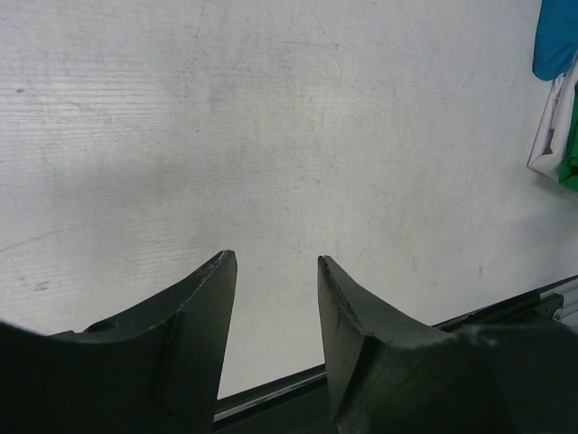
**Quick one: depth of the spot at pixel <157, 168> in millimetres?**
269

**Given the spot at pixel <315, 389> and the spot at pixel <309, 165>, return the one farther from the camera.**
spot at pixel <315, 389>

**Could you tell me how far apart the spot at pixel <285, 110> and the spot at pixel <342, 420> really are in millimetres?**
267

